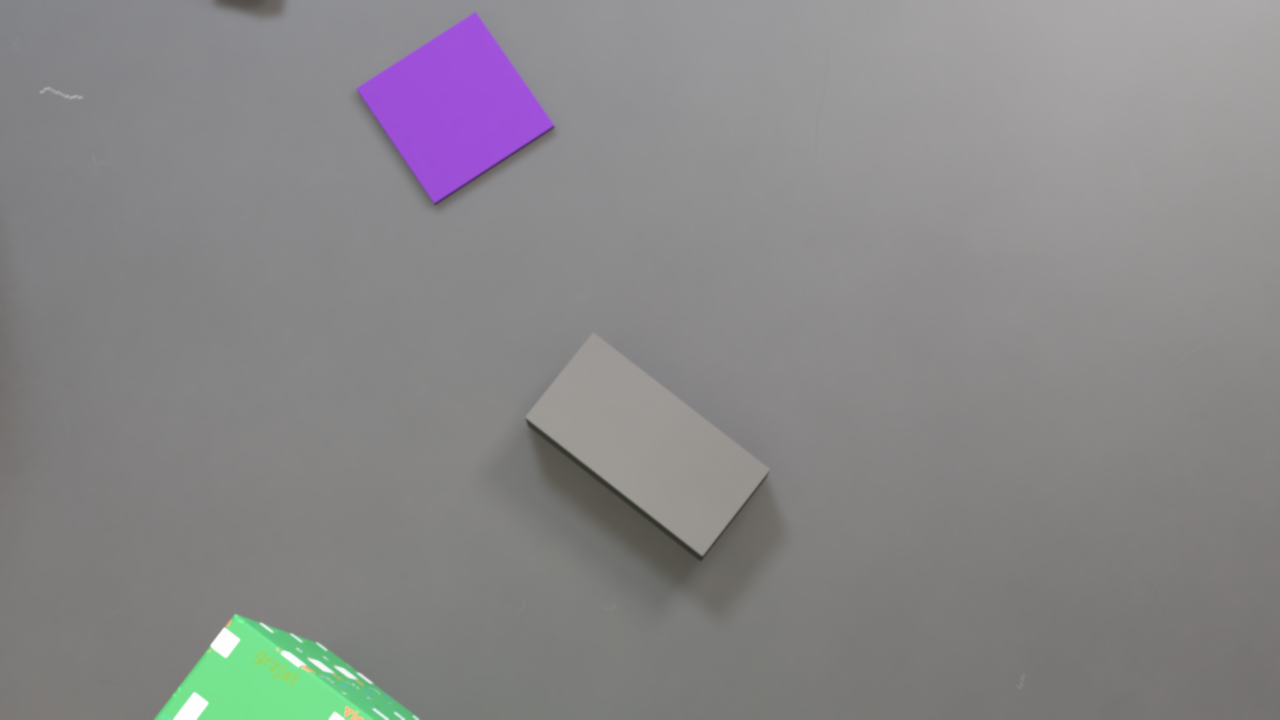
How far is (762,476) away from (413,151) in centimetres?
16.1

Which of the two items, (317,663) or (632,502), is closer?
(317,663)

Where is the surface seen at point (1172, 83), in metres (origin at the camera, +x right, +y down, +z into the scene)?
(0.180, -0.094, 0.753)

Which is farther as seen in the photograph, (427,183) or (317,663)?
(427,183)

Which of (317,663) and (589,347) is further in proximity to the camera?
(589,347)

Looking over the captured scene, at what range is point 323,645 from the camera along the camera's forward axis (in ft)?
2.362

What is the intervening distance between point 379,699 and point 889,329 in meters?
0.210

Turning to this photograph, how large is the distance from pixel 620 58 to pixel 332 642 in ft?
0.714

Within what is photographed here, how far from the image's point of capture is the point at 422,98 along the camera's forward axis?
74.9 cm

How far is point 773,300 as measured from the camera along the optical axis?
2.427 ft

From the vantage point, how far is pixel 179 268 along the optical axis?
0.742 metres

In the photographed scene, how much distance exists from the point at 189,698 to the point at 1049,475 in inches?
11.96

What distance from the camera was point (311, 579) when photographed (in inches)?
28.49

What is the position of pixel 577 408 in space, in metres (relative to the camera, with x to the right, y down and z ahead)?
(-0.020, 0.016, 0.713)

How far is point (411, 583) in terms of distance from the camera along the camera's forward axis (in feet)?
2.373

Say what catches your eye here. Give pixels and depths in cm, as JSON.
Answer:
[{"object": "block", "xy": [647, 446], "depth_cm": 71.1}]

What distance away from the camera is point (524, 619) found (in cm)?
72.1

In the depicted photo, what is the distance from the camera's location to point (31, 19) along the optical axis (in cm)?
75.7
